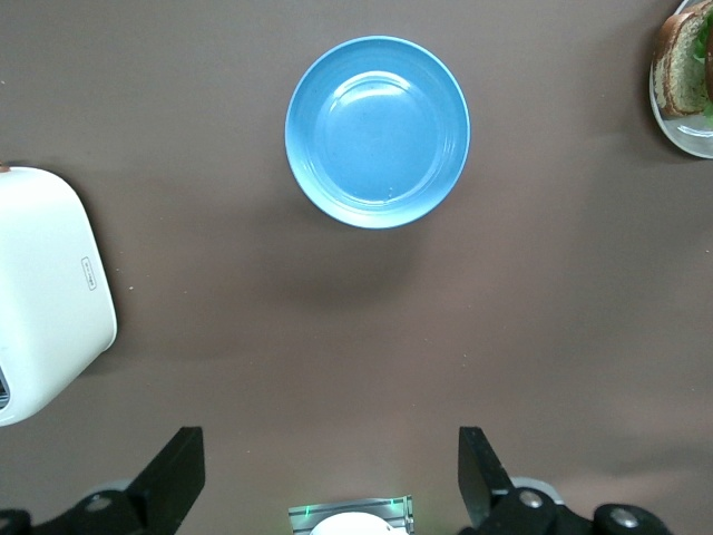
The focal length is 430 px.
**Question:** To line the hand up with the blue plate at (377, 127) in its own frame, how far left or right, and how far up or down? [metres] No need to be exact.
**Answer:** 0.03 m right; 0.19 m up

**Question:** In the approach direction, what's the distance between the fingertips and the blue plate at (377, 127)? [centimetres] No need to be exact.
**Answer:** ~33 cm

